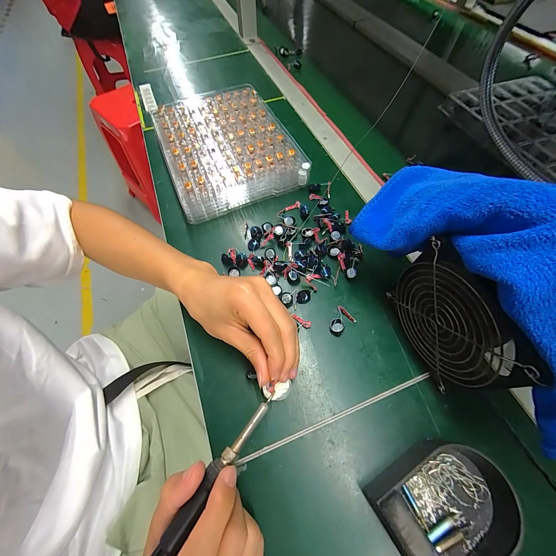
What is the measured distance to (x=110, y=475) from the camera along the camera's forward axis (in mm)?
340

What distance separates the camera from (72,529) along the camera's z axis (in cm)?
30.3

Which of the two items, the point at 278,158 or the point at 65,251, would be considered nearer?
the point at 65,251

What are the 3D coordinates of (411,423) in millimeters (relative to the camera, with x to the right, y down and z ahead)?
(131, 142, 240)

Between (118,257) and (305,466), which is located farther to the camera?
(118,257)

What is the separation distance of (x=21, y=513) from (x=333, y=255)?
42.7 cm

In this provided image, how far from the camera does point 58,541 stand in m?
0.292

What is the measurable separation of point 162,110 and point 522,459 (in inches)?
26.31

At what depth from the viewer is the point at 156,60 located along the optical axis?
629mm

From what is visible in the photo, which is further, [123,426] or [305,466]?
[123,426]

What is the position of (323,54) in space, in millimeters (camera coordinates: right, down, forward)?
(204, -1009, 1111)

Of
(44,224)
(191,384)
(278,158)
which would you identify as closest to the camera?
(44,224)

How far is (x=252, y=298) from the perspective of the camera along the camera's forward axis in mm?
210

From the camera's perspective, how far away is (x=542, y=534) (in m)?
0.201

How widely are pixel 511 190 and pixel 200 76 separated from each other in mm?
693

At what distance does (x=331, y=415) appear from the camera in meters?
0.245

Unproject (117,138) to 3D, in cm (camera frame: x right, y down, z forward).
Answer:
(-67.2, -58.4, 103.1)

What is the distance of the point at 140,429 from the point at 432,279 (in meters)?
0.455

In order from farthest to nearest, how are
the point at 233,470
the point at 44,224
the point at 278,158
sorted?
the point at 278,158, the point at 44,224, the point at 233,470

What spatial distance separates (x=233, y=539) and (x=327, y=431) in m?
0.112

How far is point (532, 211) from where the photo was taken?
142mm

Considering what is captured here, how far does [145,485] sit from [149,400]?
11.1cm

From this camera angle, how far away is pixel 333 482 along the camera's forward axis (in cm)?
22.1
